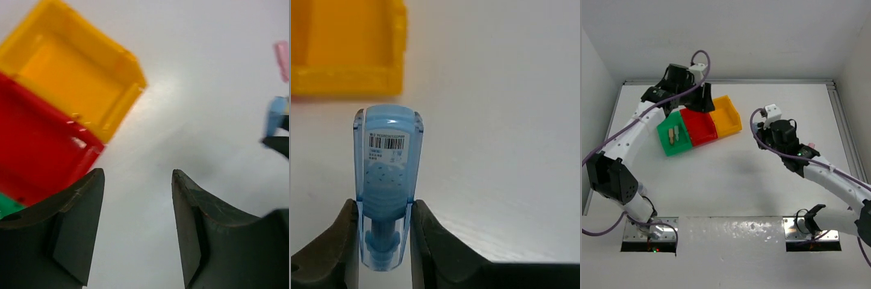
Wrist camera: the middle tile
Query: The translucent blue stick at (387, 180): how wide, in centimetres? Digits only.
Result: 2.4
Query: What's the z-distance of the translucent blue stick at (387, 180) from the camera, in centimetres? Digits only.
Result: 12.3
